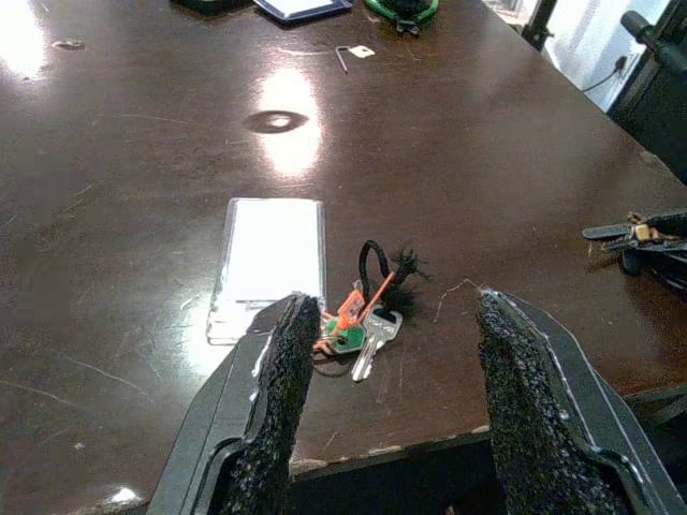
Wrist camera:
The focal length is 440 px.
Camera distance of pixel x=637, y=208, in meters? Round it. Its depth is about 0.32 meters.
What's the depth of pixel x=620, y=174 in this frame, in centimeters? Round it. Approximately 35 centimeters.
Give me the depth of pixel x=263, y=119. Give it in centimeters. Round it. Looks like 36 centimeters.
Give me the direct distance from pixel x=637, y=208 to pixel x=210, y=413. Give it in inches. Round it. Roughly 14 inches in a straight line.
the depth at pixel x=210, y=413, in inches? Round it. Maybe 3 inches.
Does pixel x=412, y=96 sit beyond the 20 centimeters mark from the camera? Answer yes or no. Yes.
